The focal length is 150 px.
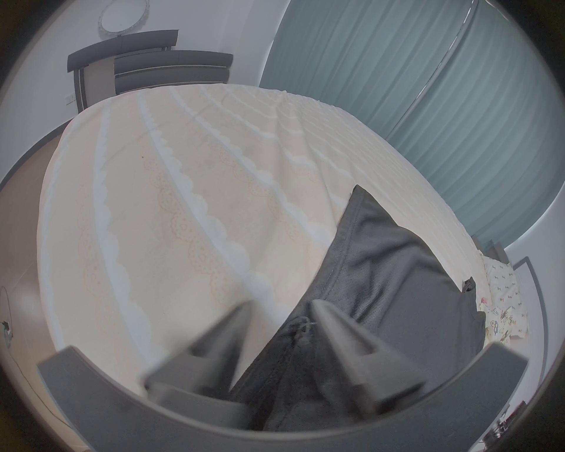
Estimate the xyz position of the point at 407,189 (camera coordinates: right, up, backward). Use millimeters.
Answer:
(387, 113, -381)

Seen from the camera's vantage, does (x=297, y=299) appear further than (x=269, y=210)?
No

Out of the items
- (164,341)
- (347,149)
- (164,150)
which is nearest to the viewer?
(164,341)

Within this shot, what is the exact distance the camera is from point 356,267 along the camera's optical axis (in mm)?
128

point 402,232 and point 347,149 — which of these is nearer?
point 402,232

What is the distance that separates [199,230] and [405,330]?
0.22m

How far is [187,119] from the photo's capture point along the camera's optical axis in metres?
0.19

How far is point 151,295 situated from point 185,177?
107 millimetres

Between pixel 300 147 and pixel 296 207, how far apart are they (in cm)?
13.5

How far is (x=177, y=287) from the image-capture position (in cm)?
8.0

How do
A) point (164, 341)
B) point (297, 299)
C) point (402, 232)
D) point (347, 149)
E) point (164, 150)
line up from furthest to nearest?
point (347, 149) > point (402, 232) > point (164, 150) > point (297, 299) > point (164, 341)

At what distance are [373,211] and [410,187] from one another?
416 mm

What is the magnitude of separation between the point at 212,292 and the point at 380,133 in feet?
5.25

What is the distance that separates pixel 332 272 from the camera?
12.0 cm

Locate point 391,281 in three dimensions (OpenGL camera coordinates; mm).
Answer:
(111, -56, -129)

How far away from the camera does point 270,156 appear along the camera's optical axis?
192mm

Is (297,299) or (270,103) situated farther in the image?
(270,103)

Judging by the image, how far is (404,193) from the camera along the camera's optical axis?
1.114 feet

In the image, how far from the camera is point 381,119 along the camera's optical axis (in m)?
1.01

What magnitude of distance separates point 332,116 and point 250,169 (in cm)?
66.5

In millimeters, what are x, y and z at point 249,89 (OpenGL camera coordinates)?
(-108, 459, -400)

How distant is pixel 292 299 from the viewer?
0.337 feet

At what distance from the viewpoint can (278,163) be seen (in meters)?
0.19
